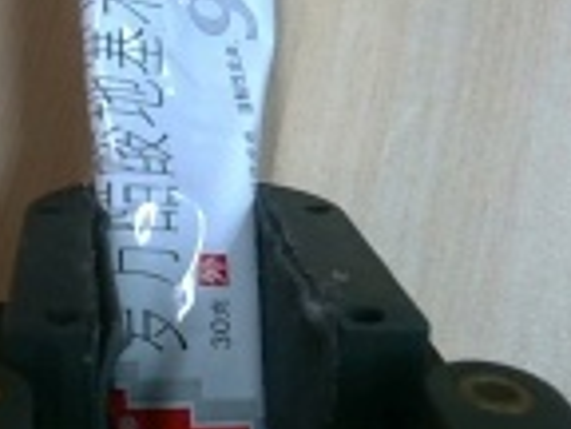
The picture puts the point at (49, 85) at a depth of 4.8 inches.
Measured point to point, the point at (418, 117) and the point at (132, 339) are 2.6 inches apart.
Along the camera's viewing axis, the point at (132, 339) is 3.3 inches out.
The distance separating the point at (188, 287) and the point at (49, 85) is roughly 2.0 inches.
The estimated depth of the point at (295, 351) from the camera is 3.1 inches.
